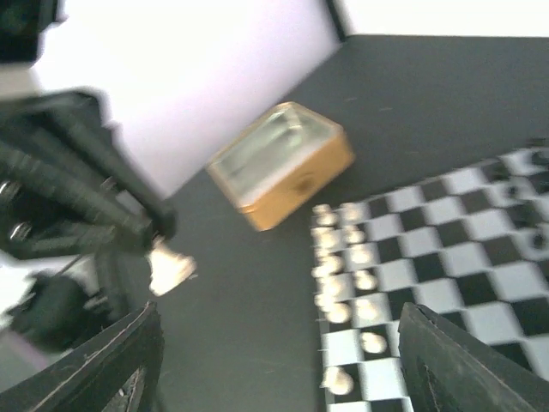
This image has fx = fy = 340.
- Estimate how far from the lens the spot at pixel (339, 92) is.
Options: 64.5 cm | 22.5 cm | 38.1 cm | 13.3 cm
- 64.5 cm
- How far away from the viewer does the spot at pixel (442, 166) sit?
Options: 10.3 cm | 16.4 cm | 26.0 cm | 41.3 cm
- 41.3 cm
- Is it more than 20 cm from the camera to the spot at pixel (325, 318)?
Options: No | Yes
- Yes
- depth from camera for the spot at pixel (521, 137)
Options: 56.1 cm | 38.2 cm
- 38.2 cm
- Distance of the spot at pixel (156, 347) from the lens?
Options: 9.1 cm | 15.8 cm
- 9.1 cm
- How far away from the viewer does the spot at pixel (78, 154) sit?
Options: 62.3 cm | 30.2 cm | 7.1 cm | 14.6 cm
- 14.6 cm
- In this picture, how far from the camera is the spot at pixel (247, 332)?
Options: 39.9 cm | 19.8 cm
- 39.9 cm
